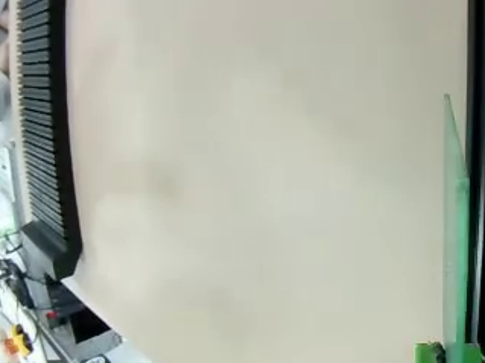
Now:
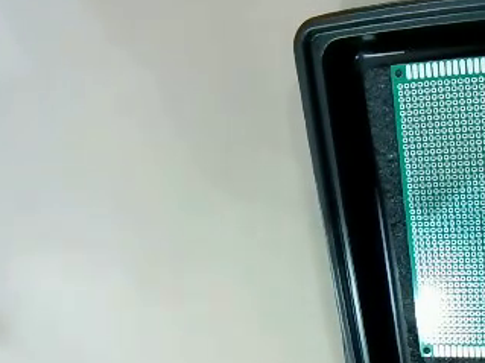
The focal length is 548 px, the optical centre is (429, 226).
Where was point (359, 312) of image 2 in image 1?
[482, 215]
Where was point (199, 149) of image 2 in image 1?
[381, 48]
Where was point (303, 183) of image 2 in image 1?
[466, 92]
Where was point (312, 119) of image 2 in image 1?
[477, 27]
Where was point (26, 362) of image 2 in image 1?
[185, 218]
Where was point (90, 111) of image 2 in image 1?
[290, 1]
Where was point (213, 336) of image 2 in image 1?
[358, 221]
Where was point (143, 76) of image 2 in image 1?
out of view
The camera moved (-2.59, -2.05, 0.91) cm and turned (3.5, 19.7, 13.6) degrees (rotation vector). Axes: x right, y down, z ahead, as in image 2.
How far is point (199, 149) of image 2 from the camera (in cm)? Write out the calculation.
Same point in image 1: (381, 48)
Lens distortion: too large to triangulate
Depth by eye ≈ 23.7 cm
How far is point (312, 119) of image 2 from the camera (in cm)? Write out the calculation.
Same point in image 1: (477, 27)
Lens distortion: too large to triangulate
Depth by eye ≈ 18.6 cm
